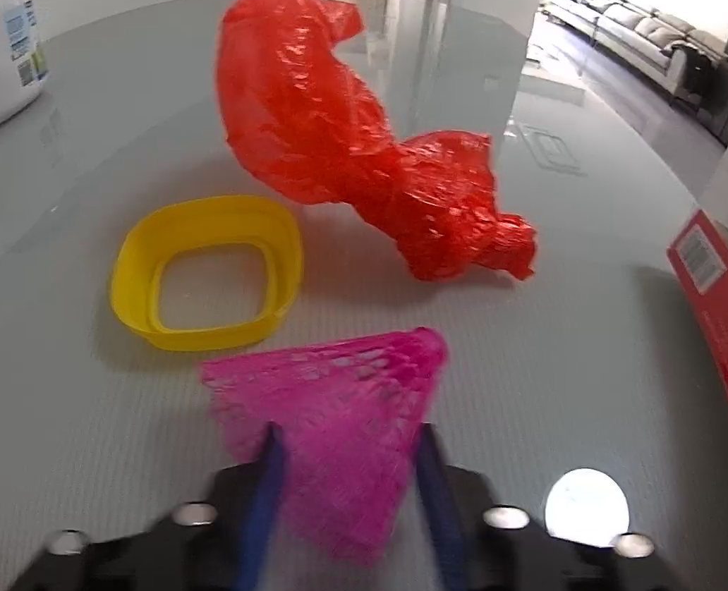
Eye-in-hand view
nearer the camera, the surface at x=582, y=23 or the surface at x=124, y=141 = The surface at x=124, y=141
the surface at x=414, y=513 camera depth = 11.8 centimeters
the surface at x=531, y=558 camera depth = 6.2 centimeters
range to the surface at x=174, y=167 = 22.9 centimeters
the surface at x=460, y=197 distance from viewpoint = 15.1 centimeters
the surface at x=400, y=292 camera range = 17.6 centimeters
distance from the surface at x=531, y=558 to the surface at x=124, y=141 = 31.1 centimeters
